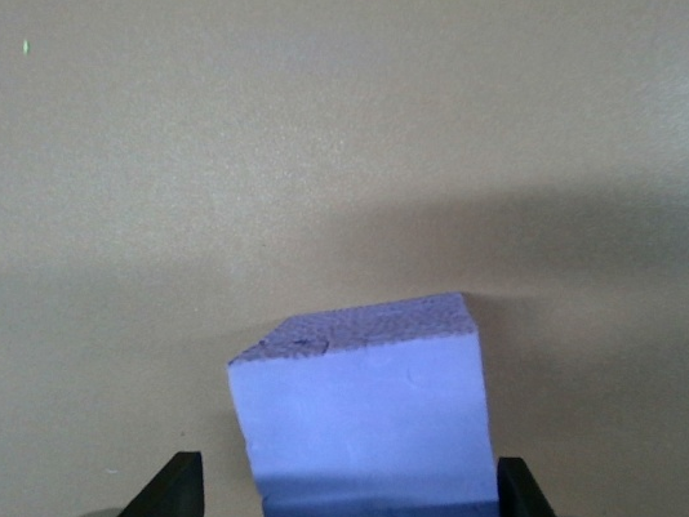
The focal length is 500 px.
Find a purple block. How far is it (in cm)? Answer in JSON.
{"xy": [361, 406], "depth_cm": 12.0}
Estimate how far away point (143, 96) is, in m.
0.168
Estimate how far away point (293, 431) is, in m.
0.123
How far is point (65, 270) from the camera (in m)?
0.182
